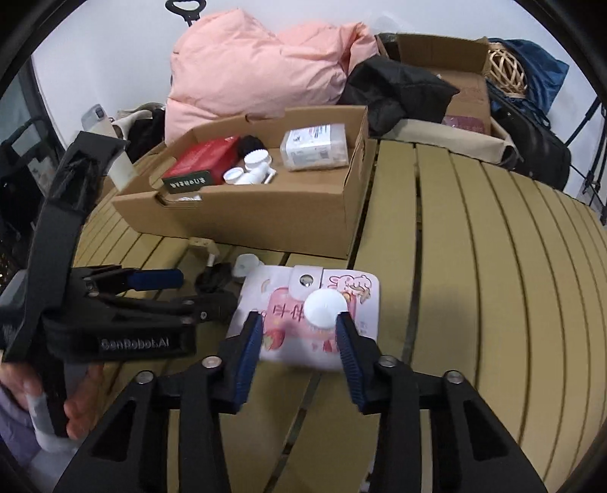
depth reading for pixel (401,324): 15.3 centimetres.
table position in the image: (474,266)
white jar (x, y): (325,309)
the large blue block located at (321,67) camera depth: Large blue block not found.
